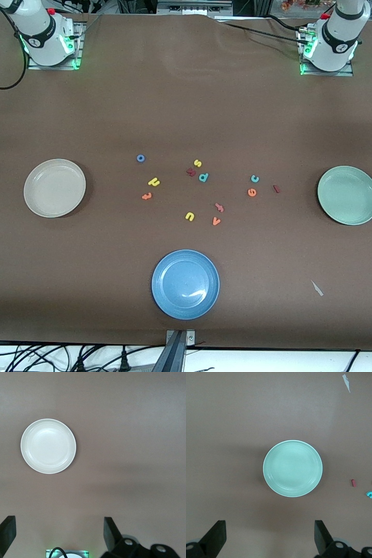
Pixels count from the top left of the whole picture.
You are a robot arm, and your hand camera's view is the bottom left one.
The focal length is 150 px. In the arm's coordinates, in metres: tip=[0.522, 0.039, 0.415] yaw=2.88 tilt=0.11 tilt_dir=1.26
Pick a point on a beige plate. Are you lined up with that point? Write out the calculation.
Beige plate: pixel (48, 446)
Where the gripper would land: (67, 457)
Error right in the image ≈ -0.072 m
Error up in the image ≈ 0.041 m
Image right, in the arm's axes = (cos(yaw), sin(yaw)) = (cos(2.88), sin(2.88)) = (-0.966, 0.259)
Image up, in the arm's axes = (-sin(yaw), cos(yaw)) = (-0.259, -0.966)
Move = error right * image right + error up * image up = -0.072 * (-0.966, 0.259) + 0.041 * (-0.259, -0.966) = (0.059, -0.058) m
Target = tip + move = (0.522, 0.039) + (0.059, -0.058) = (0.581, -0.019) m
Distance to move = sqrt(0.059^2 + (-0.058)^2) = 0.083 m
Lined up (within 0.02 m)? 0.083 >= 0.02, so no
